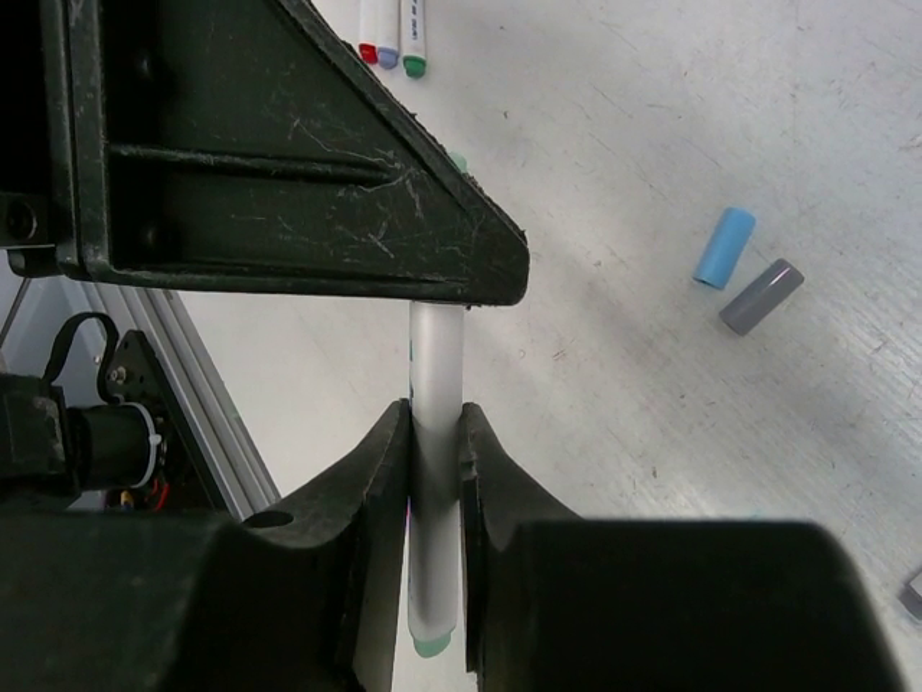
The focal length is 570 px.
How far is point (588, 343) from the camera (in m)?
0.257
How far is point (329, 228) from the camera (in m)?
0.111
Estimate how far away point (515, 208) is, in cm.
28.2
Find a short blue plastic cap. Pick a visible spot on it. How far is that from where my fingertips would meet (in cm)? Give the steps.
Where the fingertips would meet: at (437, 417), depth ≈ 14.9 cm
Short blue plastic cap: at (731, 234), depth ≈ 21.7 cm
Forward = object depth - fingertip depth = 21.7 - 14.9 = 6.8 cm
Right of the fingertips ≈ 11.1 cm
Down from the fingertips ≈ -6.3 cm
Straight-line distance = √(forward² + right² + down²) = √(6.8² + 11.1² + (-6.3)²) = 14.5 cm
